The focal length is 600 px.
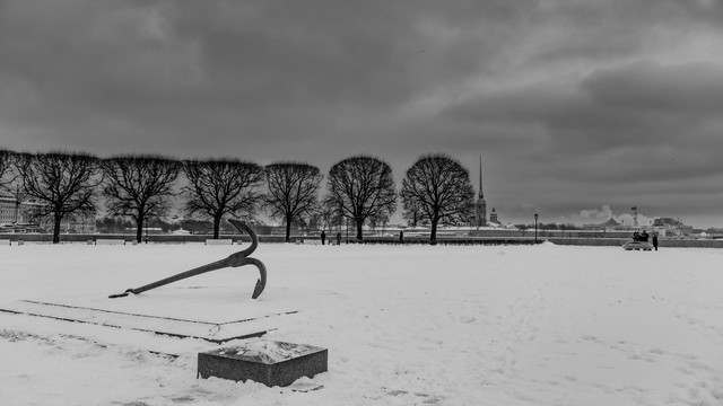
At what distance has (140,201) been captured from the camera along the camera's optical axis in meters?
52.1

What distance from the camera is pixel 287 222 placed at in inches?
2269

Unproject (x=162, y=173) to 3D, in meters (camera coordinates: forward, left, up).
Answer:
(53.12, 17.80, 2.67)

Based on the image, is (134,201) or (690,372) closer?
(690,372)

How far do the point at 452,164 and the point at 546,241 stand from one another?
11.8 metres

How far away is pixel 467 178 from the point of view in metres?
58.1

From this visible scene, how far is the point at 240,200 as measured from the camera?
56.0 m

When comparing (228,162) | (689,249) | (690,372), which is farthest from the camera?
(228,162)

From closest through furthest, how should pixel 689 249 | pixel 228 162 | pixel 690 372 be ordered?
pixel 690 372
pixel 689 249
pixel 228 162

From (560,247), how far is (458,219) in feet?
37.8

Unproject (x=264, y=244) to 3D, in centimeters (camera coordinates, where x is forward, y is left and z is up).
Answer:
(5250, 852, -364)

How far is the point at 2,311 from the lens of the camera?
11289mm

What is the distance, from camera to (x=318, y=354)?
7086 mm

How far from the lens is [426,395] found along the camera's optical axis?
6445mm

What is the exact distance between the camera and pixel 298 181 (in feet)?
193

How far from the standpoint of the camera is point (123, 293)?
1268 cm

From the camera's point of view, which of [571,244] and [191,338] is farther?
[571,244]

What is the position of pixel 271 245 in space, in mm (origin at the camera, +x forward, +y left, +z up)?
(49875, 7527, -3550)

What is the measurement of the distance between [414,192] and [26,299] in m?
47.2

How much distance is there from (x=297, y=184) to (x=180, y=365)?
51.9 metres

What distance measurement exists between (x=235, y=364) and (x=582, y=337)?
585 centimetres

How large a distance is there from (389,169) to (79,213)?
2848cm

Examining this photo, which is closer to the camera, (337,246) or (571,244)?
(337,246)
